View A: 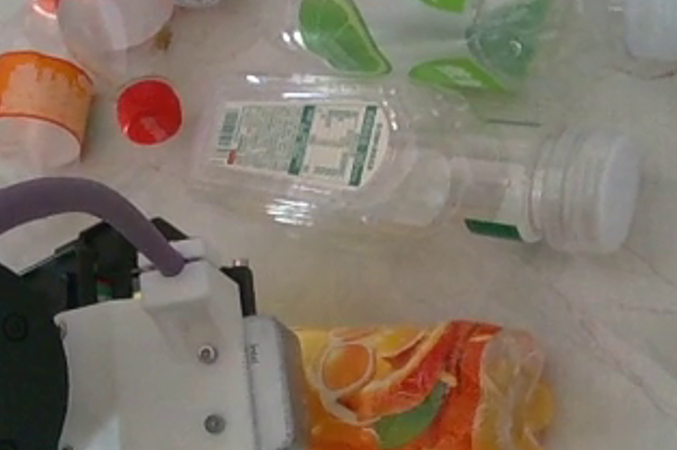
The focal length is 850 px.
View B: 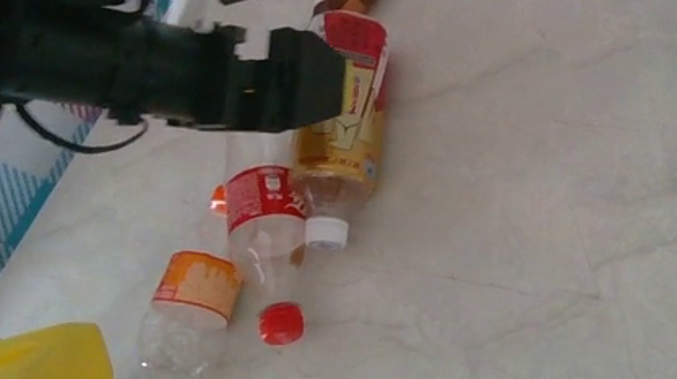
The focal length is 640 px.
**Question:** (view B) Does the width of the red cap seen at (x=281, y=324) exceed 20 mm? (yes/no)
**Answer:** yes

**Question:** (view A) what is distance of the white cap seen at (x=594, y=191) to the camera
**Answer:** Its depth is about 257 mm.

